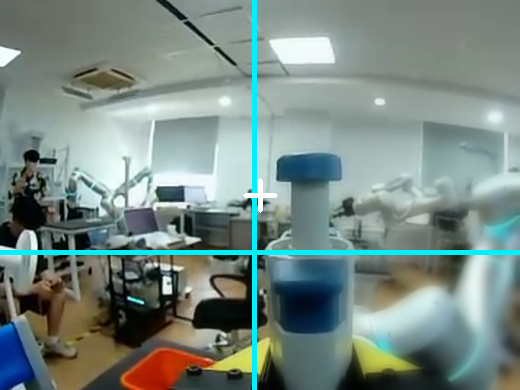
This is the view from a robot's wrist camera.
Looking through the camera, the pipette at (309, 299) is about 0.07 m away.
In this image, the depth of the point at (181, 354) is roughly 0.56 m.
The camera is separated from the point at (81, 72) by 3.32 m.
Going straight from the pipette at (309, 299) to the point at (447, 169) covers 5.42 m.
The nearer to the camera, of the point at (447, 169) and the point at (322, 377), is the point at (322, 377).
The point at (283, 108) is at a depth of 4.98 m.
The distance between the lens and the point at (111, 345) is 1.94 m.
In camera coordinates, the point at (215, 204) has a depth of 5.37 m.
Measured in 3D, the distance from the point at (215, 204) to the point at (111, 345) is 3.57 m.
